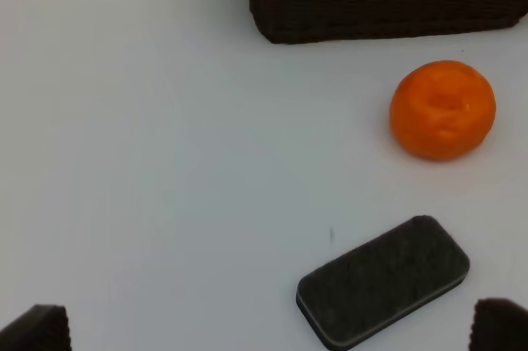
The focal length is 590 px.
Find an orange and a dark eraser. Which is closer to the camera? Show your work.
Orange: at (443, 106), depth: about 42.2 cm
Dark eraser: at (396, 273), depth: about 38.2 cm
Depths: 38.2 < 42.2
Closer to the camera: dark eraser
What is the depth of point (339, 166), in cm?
45.0
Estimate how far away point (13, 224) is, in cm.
42.0
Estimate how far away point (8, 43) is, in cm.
52.1
